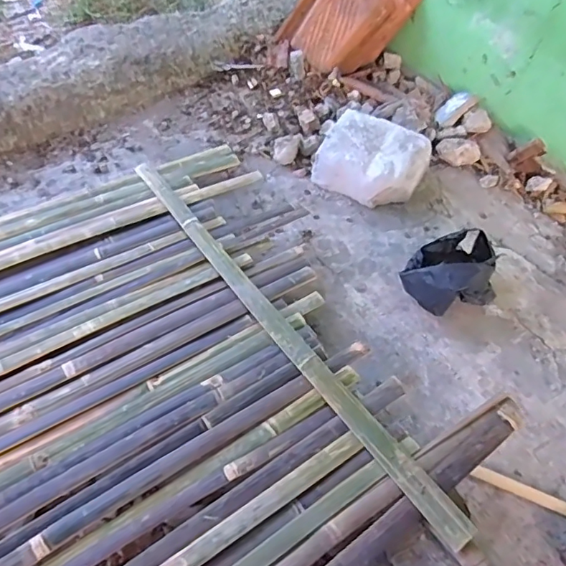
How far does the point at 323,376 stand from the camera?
2.546 ft

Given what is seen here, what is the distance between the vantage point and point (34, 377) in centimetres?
79.9

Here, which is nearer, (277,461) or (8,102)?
(277,461)

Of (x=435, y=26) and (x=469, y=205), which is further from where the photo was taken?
(x=435, y=26)

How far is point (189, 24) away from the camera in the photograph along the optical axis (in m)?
1.493

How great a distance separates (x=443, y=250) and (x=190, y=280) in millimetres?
505

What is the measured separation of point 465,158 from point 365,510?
0.940 m

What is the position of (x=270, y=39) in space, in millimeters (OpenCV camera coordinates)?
(-35, -721, 1514)

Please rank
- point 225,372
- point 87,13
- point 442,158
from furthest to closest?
point 87,13
point 442,158
point 225,372

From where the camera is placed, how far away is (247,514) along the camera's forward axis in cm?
65.3

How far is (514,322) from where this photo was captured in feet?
3.246

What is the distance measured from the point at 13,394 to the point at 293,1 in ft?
4.495

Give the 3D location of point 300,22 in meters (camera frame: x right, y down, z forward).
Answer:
(0.051, -0.757, 1.482)

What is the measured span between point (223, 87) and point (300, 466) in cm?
110.7

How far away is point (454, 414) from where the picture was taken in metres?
0.854

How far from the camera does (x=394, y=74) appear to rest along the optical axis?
1.502 meters

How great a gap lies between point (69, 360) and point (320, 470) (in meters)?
0.425

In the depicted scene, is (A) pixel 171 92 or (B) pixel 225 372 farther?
(A) pixel 171 92

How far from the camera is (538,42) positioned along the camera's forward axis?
3.857 feet

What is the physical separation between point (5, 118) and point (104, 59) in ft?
0.993

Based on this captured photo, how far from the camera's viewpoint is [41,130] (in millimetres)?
1231

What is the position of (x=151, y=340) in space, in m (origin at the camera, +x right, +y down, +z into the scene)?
(-0.216, 0.094, 0.852)

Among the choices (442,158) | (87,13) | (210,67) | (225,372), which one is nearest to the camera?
(225,372)
